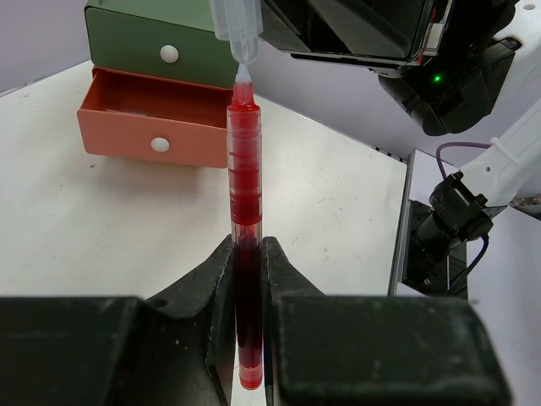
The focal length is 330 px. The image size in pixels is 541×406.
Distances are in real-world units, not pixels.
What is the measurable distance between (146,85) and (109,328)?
0.551 m

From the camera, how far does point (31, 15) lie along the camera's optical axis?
580 mm

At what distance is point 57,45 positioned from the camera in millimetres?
648

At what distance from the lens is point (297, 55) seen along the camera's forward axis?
0.150 m

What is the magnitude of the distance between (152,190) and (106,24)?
0.729 feet

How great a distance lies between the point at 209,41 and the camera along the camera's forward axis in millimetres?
404

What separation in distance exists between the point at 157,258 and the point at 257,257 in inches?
13.71

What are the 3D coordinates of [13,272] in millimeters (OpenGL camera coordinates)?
(-283, -75, -370)

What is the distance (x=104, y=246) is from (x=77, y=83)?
1.246 ft

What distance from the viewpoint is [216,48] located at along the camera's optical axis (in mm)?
412

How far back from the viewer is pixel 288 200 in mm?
562

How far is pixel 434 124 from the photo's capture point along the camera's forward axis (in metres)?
0.245

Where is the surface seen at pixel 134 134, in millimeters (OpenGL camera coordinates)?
(-156, 86, -400)

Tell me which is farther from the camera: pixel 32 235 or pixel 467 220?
pixel 467 220

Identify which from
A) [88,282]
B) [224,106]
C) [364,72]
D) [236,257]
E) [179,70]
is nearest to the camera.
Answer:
[236,257]

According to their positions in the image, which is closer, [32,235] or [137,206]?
[32,235]

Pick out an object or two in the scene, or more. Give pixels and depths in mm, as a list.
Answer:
- red pen (245, 186): 98 mm
- green top drawer (144, 38): 393 mm

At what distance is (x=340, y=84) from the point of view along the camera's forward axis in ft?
2.414
